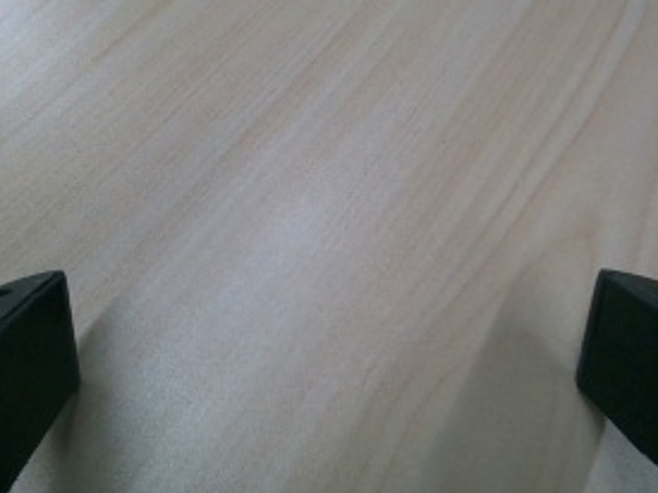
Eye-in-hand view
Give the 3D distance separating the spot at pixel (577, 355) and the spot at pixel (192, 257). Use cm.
My estimate is 7.9 centimetres.

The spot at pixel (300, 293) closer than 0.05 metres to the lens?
no

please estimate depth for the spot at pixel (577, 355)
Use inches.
Approximately 4.1 inches.

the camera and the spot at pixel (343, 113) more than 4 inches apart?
yes

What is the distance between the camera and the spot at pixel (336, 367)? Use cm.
Looks like 9.9 centimetres.

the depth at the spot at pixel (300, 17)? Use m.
Roughly 0.144 metres from the viewpoint.

